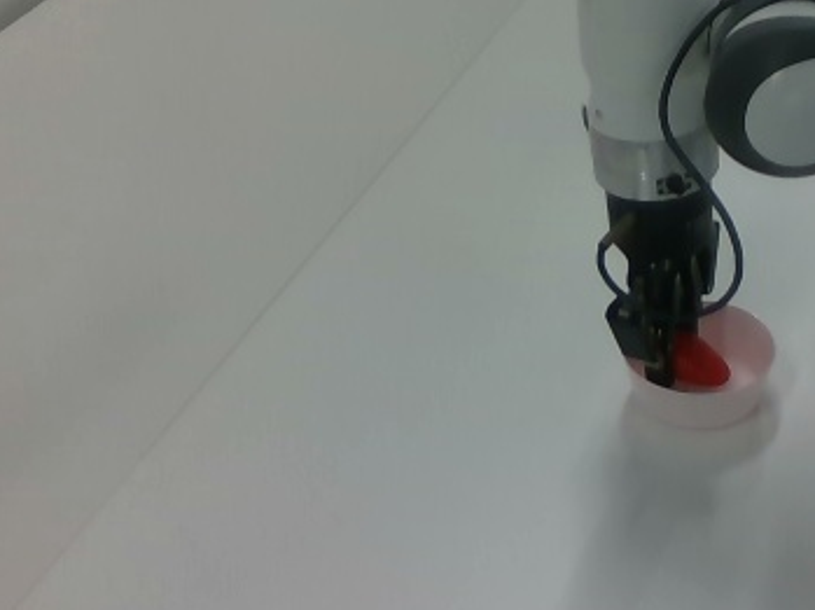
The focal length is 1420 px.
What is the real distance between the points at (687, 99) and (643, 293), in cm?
15.3
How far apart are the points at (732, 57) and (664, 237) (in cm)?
18.5
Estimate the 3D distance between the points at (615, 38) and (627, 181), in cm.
10.5
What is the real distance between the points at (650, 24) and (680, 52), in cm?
2.9
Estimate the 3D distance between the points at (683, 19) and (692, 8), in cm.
0.9
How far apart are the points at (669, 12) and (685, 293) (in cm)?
25.6
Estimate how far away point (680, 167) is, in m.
0.936
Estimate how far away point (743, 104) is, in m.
0.815
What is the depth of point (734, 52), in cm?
82.0
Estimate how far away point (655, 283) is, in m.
1.000
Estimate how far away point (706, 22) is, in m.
0.893
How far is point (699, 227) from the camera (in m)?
0.981
